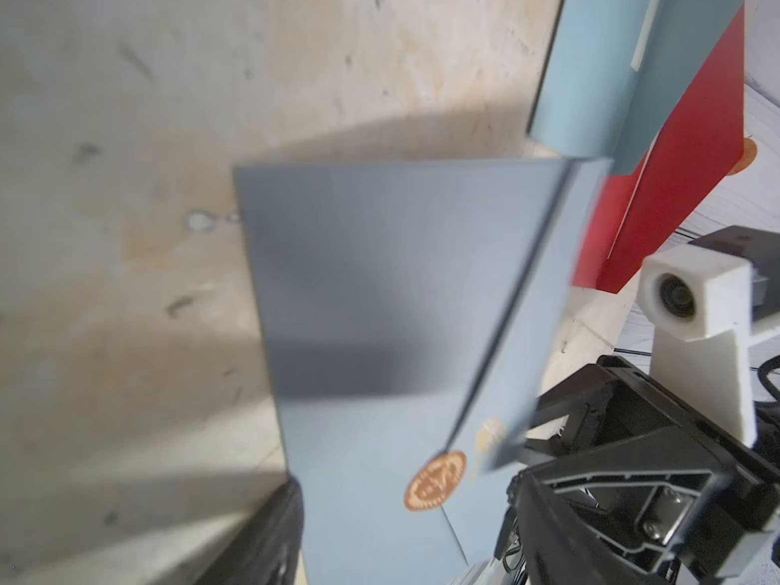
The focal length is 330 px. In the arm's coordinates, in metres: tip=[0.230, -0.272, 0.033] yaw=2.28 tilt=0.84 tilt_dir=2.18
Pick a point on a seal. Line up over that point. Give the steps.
Seal: pixel (434, 480)
Where the gripper would land: (367, 459)
Gap right in the image ≈ 0.027 m
Gap up in the image ≈ -0.033 m
Image right, in the arm's axes = (cos(yaw), sin(yaw)) = (cos(2.28), sin(2.28)) = (-0.651, 0.759)
Image up, in the arm's axes = (-sin(yaw), cos(yaw)) = (-0.759, -0.651)
Move = gap right × image right + gap up × image up = 0.027 × (-0.651, 0.759) + (-0.033) × (-0.759, -0.651) = (0.007, 0.042) m
Goal = tip + move = (0.230, -0.272) + (0.007, 0.042) = (0.237, -0.230) m
Length of the move = √(0.007² + 0.042²) = 0.043 m
Already lined up (within 0.02 m)? 0.043 ≥ 0.02, so no
